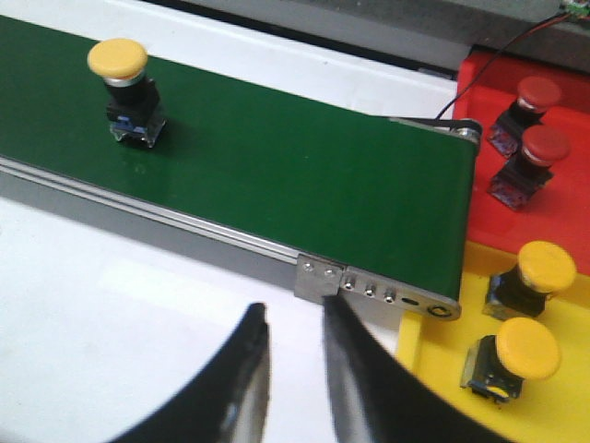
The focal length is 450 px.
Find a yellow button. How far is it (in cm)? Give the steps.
Position in the image: (548, 268)
Edge pixels: (518, 266), (574, 266)
Apparent span = 574 − 518 = 56 px
Actual span ≈ 3.6 cm
Distance = focal length × actual span / apparent span = 450 × 3.6 / 56 = 28.9 cm
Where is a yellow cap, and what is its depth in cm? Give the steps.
Position in the image: (527, 348)
Edge pixels: (496, 348), (559, 348)
Apparent span = 559 − 496 = 63 px
Actual span ≈ 3.7 cm
Distance = focal length × actual span / apparent span = 450 × 3.7 / 63 = 26.4 cm
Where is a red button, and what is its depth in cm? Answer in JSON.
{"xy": [539, 91], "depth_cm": 40.6}
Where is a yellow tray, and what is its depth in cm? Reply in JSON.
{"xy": [549, 413], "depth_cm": 32.4}
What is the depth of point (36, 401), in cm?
31.6
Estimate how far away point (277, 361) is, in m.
0.341
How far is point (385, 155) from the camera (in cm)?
36.5
